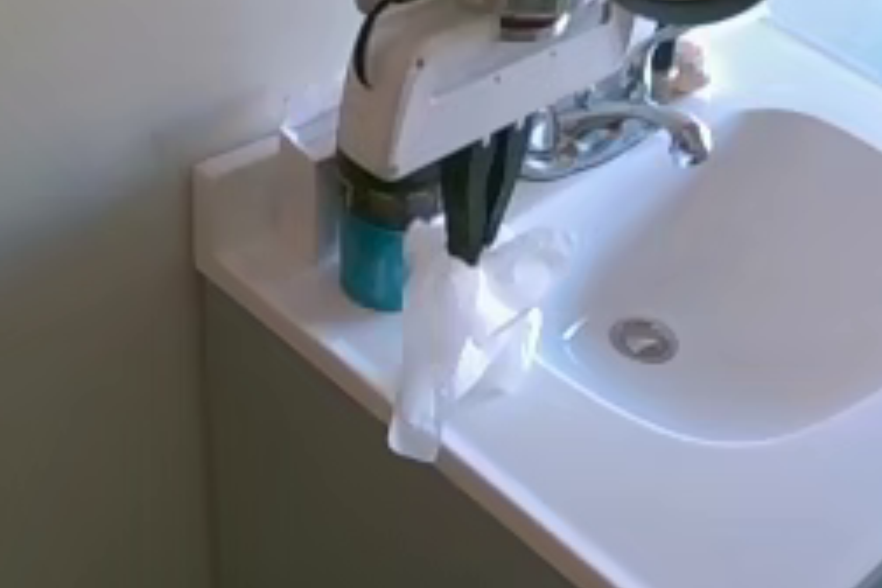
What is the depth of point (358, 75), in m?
0.655
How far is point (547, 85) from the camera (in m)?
0.742
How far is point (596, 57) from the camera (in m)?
0.766
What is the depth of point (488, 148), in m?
0.743
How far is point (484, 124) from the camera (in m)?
0.715
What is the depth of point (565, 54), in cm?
73.9
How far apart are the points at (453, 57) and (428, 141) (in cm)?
4.4
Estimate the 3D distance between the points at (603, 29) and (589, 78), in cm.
2.9
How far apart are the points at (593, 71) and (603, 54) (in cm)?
1.1
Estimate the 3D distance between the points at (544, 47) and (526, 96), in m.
0.027
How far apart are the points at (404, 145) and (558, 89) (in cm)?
11.9
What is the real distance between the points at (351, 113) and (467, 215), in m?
0.124
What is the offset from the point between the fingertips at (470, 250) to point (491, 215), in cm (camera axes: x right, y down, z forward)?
1.3, -1.8, -2.4
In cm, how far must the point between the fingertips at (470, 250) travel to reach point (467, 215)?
3.7
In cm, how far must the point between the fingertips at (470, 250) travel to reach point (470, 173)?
6.9
